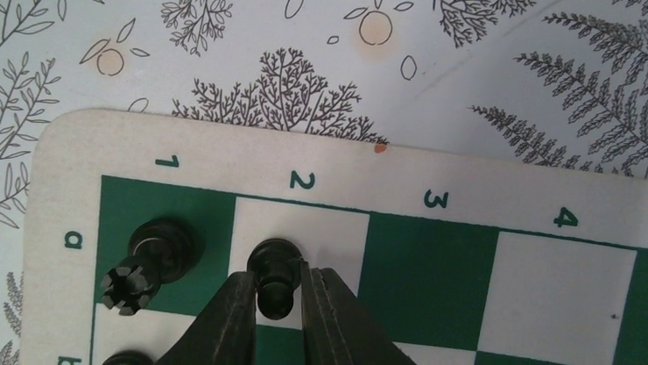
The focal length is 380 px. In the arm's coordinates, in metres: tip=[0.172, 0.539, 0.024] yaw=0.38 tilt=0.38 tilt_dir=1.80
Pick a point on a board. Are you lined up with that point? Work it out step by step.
Board: at (487, 253)
Spot straight below the gripper: (286, 291)
Gap right in the image ≈ 0.057 m
Gap up in the image ≈ 0.005 m
Image right, in the arm's axes = (cos(yaw), sin(yaw)) = (cos(0.38), sin(0.38)) = (0.929, 0.371)
Image up, in the arm's axes = (-sin(yaw), cos(yaw)) = (-0.371, 0.929)
Move = gap right × image right + gap up × image up = 0.057 × (0.929, 0.371) + 0.005 × (-0.371, 0.929) = (0.051, 0.026) m
Goal = tip + move = (0.172, 0.539) + (0.051, 0.026) = (0.223, 0.565) m
Distance to move = √(0.051² + 0.026²) = 0.057 m
Lined up (within 0.02 m)? 0.057 ≥ 0.02, so no
